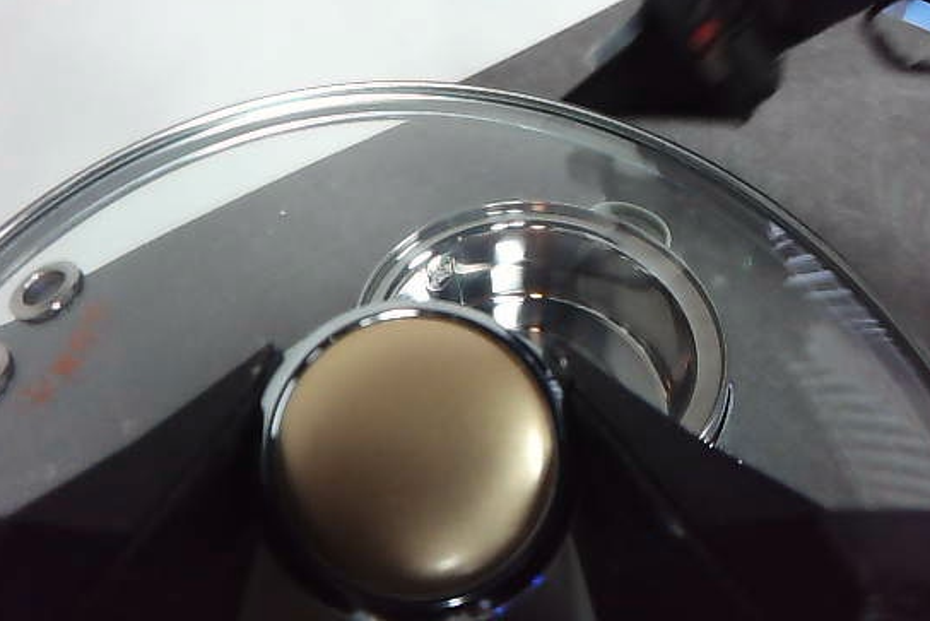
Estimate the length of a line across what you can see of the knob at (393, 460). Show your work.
Actual span ≈ 3.8 cm
Opposite edges: (260, 460), (566, 460)
Apparent span = 566 - 260 = 306 px
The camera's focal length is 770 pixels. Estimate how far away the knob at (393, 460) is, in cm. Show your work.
Depth = focal length × actual span / apparent span = 770 × 3.8 / 306 = 9.6 cm
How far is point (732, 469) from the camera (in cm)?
8.9
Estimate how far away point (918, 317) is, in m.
0.636
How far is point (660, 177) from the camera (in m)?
0.193
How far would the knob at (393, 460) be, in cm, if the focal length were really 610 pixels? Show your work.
Depth = focal length × actual span / apparent span = 610 × 3.8 / 306 = 7.6 cm
